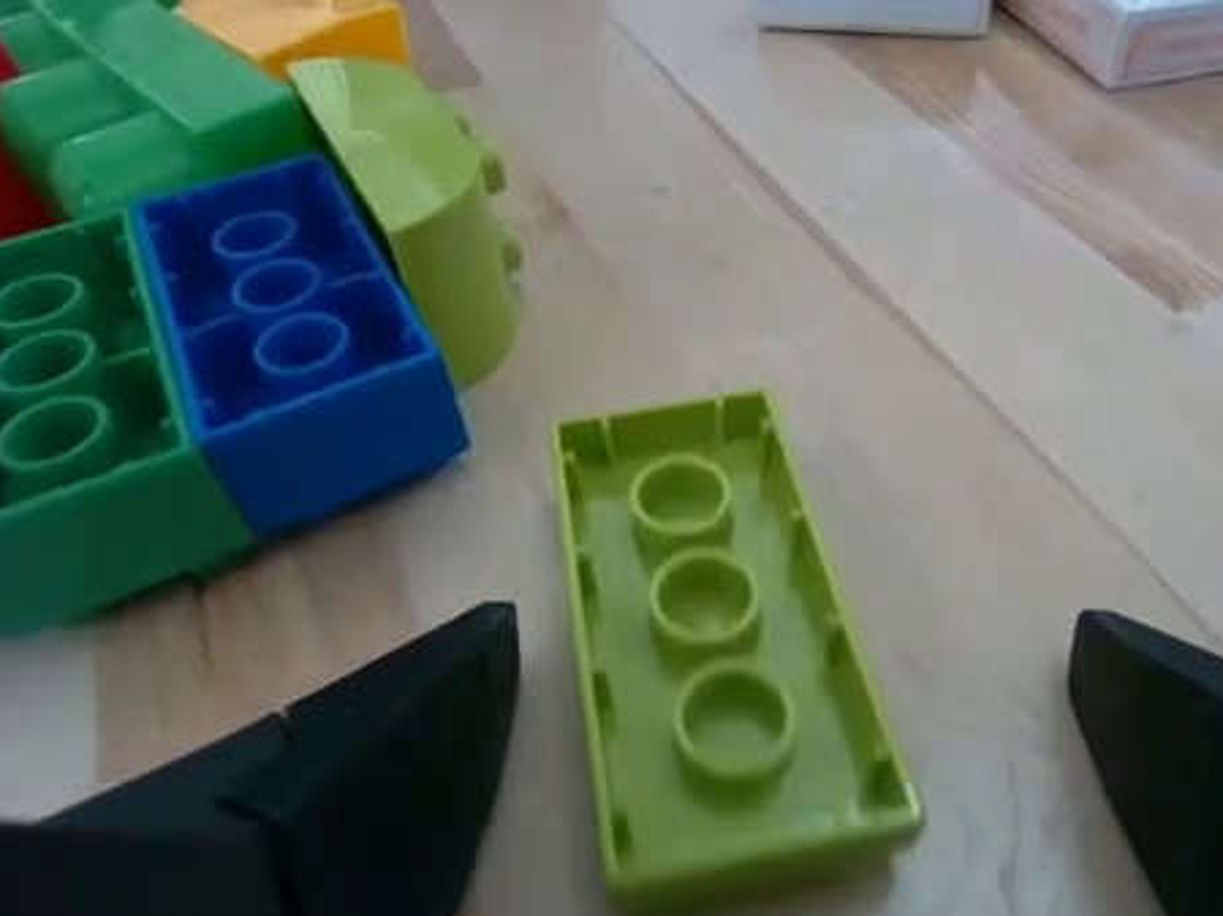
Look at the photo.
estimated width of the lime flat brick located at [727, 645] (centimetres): 3
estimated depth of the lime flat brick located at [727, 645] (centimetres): 10
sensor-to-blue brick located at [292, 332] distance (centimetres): 12
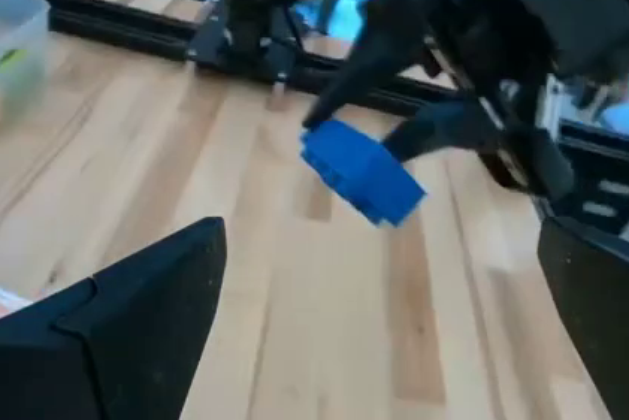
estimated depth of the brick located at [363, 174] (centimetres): 19
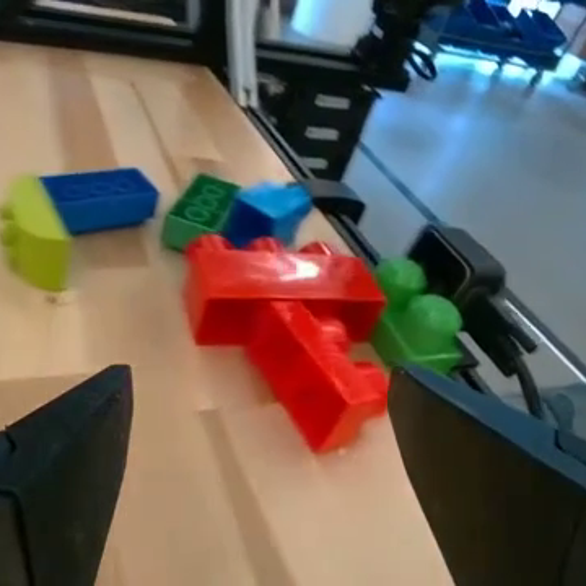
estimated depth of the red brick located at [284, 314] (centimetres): 24
